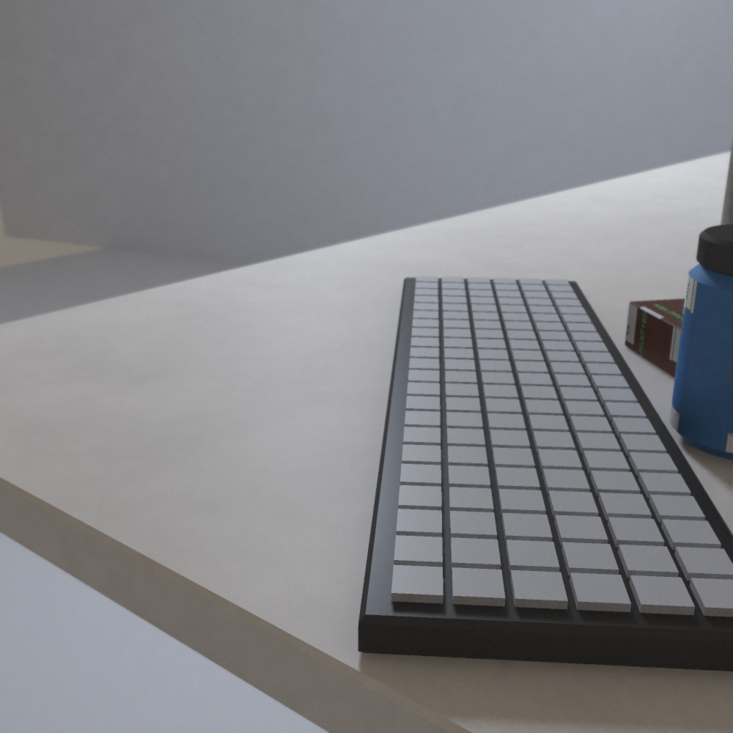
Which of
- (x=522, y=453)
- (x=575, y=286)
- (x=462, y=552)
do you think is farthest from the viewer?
(x=575, y=286)

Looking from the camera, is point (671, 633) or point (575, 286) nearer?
point (671, 633)

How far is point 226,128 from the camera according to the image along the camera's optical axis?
464.4 centimetres

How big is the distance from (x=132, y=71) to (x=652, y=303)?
4727mm

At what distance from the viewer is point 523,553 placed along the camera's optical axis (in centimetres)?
29.8

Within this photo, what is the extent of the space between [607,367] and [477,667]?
0.800 feet

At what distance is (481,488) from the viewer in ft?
1.122

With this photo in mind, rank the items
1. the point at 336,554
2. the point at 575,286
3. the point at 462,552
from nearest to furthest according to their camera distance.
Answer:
the point at 462,552 → the point at 336,554 → the point at 575,286

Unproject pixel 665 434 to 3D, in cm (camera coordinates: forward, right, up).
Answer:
(39.9, 13.4, -3.0)

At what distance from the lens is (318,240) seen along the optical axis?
15.152ft

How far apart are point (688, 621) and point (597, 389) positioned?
19.4 cm

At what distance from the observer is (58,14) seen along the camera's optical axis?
4.865 metres

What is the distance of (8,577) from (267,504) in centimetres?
180.4

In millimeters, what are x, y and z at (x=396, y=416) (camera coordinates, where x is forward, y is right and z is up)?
(417, 14, -23)

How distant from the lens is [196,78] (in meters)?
4.630

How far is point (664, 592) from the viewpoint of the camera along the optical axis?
0.277 meters

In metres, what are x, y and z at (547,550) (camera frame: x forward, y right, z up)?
(0.299, 0.061, -0.062)

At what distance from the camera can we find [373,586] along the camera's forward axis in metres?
0.284

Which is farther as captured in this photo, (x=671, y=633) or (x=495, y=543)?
(x=495, y=543)

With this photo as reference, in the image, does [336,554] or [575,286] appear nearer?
[336,554]

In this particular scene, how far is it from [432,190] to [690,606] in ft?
13.511

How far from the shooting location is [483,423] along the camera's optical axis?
41.0 centimetres

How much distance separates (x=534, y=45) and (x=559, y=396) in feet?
12.378
